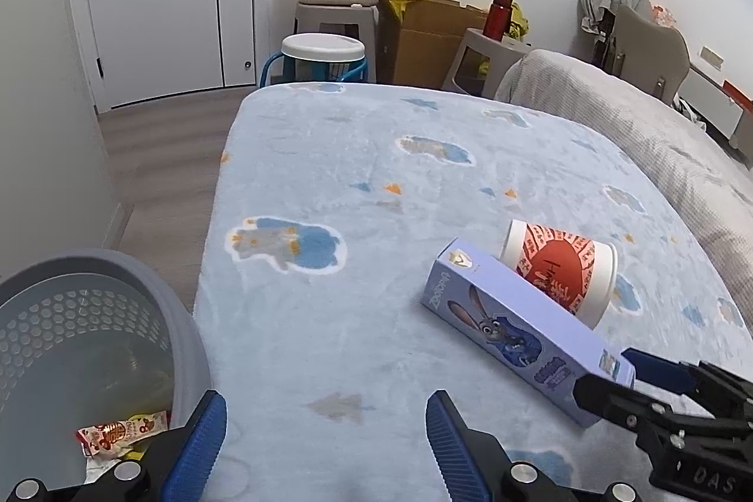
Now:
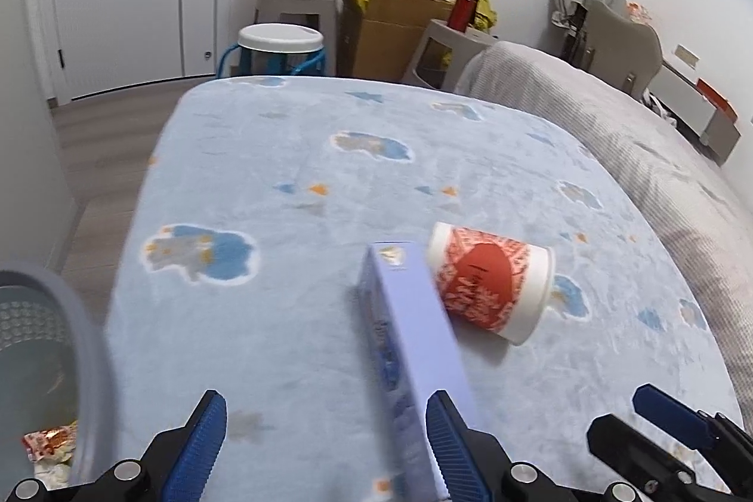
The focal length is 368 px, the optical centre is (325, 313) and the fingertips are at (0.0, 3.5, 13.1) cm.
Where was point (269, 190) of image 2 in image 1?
[347, 188]
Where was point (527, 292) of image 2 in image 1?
[594, 286]
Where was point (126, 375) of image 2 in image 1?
[218, 358]
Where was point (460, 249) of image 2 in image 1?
[535, 245]
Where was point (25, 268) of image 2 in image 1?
[100, 253]
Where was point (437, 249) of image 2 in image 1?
[514, 244]
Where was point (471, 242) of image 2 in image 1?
[544, 238]
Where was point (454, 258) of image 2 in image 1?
[530, 254]
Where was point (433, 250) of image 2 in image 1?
[510, 245]
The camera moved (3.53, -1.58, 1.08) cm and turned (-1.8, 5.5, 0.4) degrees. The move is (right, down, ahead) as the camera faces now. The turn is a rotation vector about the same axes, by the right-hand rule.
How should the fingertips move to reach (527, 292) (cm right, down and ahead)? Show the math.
Same point in image 1: (594, 286)
Lens distortion: too large to triangulate
Depth by eye ≈ 19.3 cm
Right of the camera ≈ 11.9 cm
Down from the camera ≈ -1.2 cm
From the fingertips = (right, down, depth) − fingertips = (11.9, -1.2, 19.3) − (0.0, 3.5, 13.1) = (11.9, -4.7, 6.2) cm
Between the fingers? no
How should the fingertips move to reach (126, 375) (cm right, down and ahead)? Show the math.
Same point in image 1: (218, 358)
Lens distortion: too large to triangulate
Depth by eye ≈ 19.4 cm
Right of the camera ≈ -11.9 cm
Down from the camera ≈ 3.7 cm
From the fingertips = (right, down, depth) − fingertips = (-11.9, 3.7, 19.4) − (0.0, 3.5, 13.1) = (-11.9, 0.2, 6.3) cm
Between the fingers? no
